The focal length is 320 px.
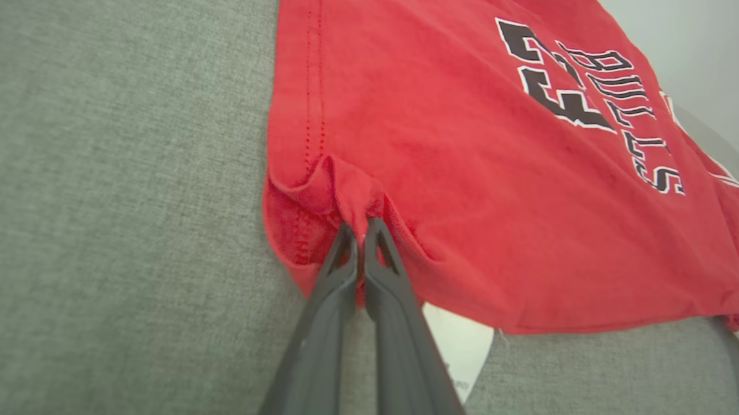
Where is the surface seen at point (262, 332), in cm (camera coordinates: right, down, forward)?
(-2.9, 3.4, 8.6)

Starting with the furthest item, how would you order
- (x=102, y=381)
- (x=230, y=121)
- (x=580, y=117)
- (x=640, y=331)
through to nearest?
(x=580, y=117), (x=640, y=331), (x=230, y=121), (x=102, y=381)

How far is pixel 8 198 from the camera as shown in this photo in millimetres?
71

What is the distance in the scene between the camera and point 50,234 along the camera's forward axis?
73 mm

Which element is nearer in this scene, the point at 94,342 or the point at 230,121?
the point at 94,342

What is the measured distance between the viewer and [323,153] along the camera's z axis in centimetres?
11.0

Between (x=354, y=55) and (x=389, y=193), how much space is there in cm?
6.5

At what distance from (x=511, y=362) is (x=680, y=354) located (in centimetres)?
11.8

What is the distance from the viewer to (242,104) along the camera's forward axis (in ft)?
0.344

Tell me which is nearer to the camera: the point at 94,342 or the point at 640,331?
the point at 94,342

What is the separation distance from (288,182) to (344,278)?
0.133ft

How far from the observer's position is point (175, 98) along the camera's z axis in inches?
3.79

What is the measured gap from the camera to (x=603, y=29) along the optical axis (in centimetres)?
28.0

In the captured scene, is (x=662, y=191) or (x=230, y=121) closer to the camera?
(x=230, y=121)

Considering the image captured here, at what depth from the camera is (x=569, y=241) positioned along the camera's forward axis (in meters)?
0.149

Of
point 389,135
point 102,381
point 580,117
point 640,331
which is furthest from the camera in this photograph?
point 580,117

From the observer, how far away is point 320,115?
0.115m

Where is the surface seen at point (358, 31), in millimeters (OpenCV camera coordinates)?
(-5, -81, 140)

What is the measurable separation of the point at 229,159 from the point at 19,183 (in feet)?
0.173

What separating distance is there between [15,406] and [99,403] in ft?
0.056

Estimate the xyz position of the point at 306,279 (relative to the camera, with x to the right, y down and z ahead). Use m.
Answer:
(-0.018, 0.020, 0.089)

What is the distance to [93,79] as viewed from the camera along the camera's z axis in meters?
0.088
